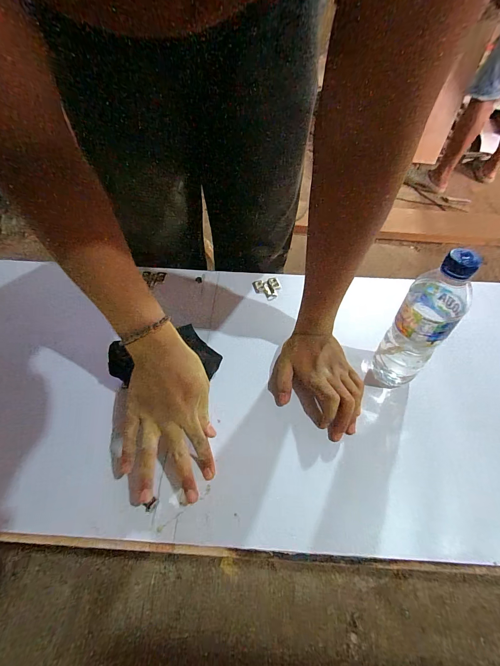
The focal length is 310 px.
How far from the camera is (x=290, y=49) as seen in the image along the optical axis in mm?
447

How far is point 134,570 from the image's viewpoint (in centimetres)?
69.3

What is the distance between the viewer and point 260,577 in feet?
2.329

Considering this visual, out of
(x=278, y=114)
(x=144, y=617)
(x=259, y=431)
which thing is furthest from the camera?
(x=144, y=617)

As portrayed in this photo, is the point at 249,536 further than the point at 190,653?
No

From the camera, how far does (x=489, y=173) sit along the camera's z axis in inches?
77.94

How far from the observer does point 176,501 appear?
0.375 meters

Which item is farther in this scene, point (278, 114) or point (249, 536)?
point (278, 114)

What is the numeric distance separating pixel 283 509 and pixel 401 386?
0.842 ft

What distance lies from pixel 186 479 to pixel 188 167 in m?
0.513

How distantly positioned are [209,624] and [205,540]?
481mm

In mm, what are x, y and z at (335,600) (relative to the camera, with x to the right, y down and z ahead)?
(192, 599, 682)

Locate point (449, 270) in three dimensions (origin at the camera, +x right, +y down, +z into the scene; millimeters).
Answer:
(212, -67, 324)

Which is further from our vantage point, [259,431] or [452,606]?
[452,606]

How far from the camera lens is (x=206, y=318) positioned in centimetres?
56.4

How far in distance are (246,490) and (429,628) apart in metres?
0.625

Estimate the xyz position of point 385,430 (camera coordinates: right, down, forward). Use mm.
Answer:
(192, 138, 430)

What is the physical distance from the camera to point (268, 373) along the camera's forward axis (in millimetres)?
487

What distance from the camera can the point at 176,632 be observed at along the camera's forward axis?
2.088ft

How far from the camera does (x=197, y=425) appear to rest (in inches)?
15.05

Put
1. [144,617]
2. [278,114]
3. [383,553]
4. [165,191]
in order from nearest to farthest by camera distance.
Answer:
[383,553] < [278,114] < [165,191] < [144,617]

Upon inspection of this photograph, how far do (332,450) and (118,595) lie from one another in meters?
0.622

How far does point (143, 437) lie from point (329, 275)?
30.2 centimetres
